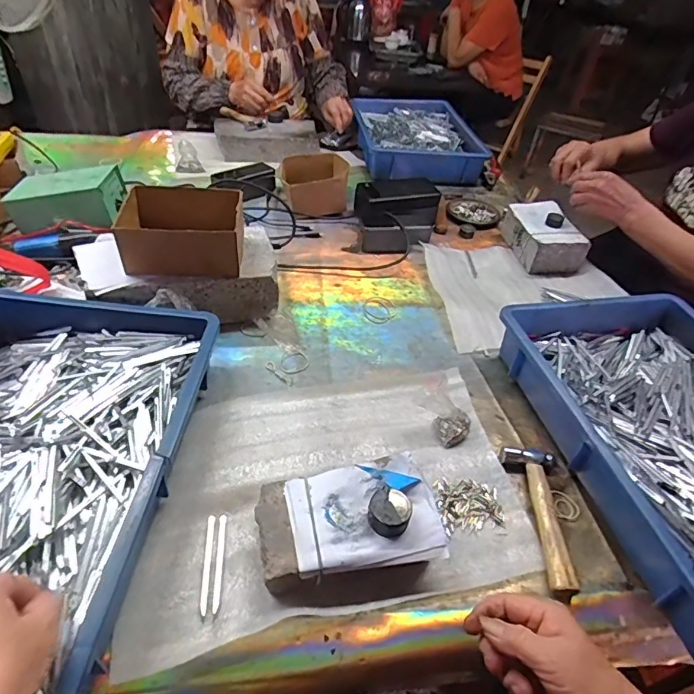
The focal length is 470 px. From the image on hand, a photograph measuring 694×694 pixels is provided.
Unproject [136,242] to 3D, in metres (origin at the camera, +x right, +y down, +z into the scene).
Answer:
(-0.259, -0.128, 0.573)

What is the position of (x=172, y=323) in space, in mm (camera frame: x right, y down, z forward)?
(-215, -30, 574)

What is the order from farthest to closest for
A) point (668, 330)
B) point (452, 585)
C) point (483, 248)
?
point (483, 248) > point (668, 330) > point (452, 585)

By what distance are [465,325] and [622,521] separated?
1.071 feet

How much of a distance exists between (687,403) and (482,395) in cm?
23.4

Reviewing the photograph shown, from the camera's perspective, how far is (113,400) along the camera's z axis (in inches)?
19.53

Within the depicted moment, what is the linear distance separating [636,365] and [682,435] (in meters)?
0.12

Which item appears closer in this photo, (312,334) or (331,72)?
(312,334)

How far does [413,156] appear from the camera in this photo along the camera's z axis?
3.302 ft

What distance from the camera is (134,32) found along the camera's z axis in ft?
4.85

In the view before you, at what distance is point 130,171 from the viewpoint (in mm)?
994

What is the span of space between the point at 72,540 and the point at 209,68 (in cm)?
121.8

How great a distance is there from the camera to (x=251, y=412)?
541 millimetres

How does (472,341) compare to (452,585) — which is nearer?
(452,585)

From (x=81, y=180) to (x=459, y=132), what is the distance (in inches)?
33.15

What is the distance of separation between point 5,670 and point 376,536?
269 millimetres

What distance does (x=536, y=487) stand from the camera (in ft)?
1.64

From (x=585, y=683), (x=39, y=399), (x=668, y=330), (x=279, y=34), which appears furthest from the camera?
(x=279, y=34)

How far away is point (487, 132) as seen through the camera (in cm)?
221.3

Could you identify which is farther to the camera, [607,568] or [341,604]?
[607,568]

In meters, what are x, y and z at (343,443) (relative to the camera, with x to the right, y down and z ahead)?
(-0.004, 0.109, 0.528)

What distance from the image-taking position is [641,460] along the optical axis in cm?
49.4

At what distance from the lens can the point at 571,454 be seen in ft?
1.72
